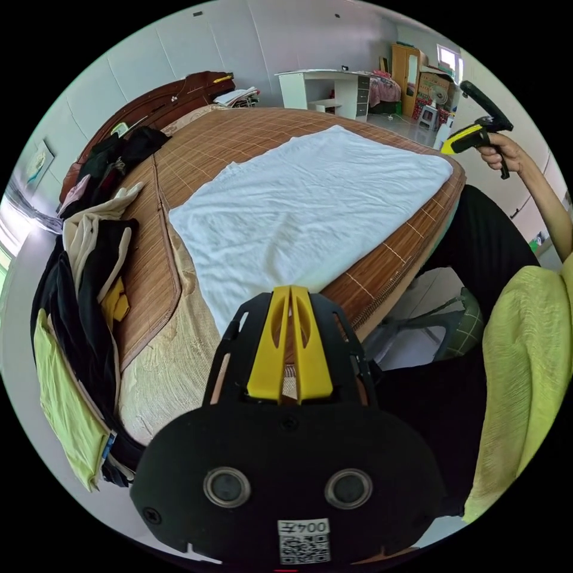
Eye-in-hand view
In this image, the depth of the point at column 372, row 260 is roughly 24.1 cm.
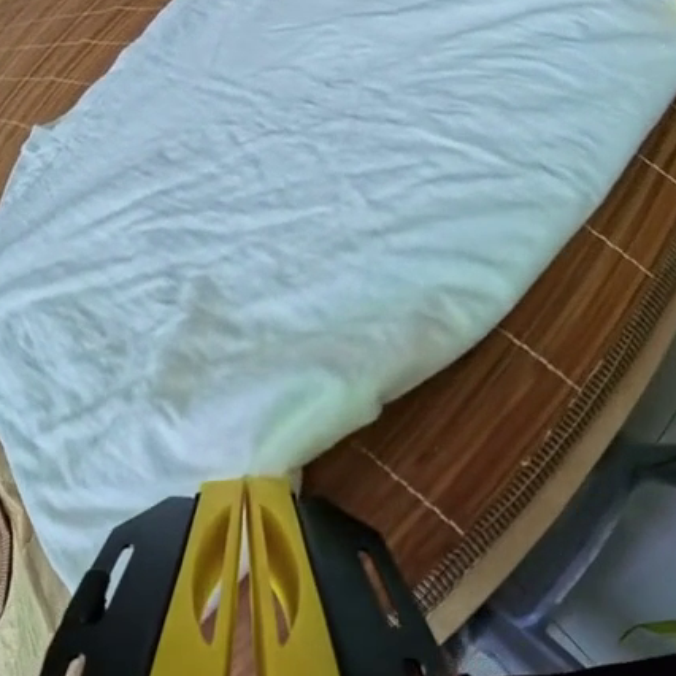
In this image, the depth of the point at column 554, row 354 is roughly 21.7 cm.
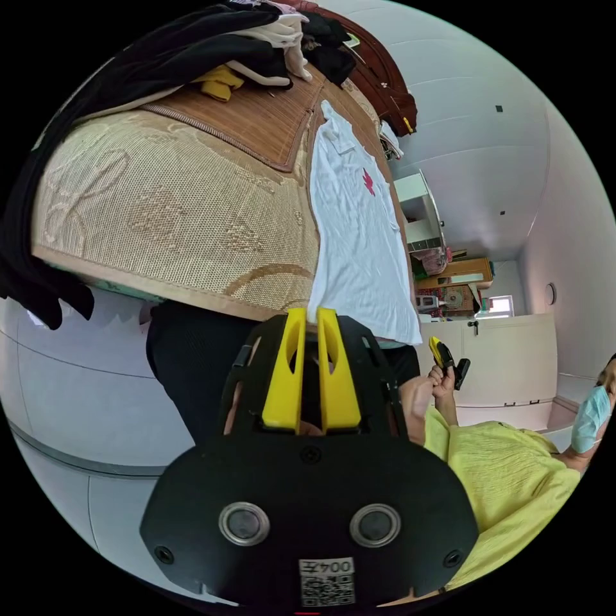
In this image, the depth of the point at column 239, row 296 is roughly 16.7 cm.
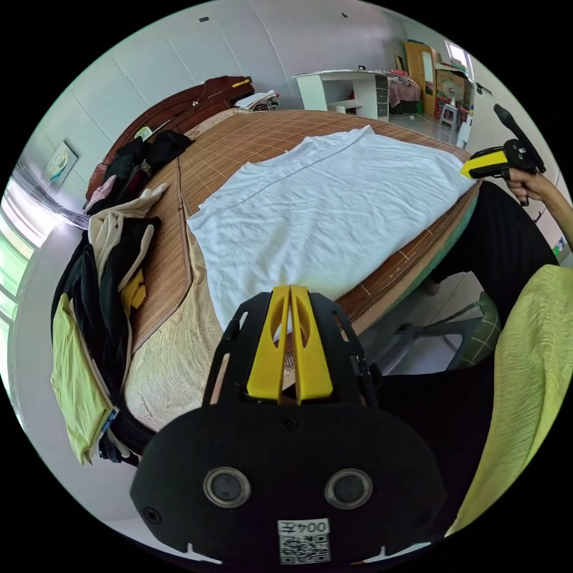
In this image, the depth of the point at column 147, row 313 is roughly 35.6 cm.
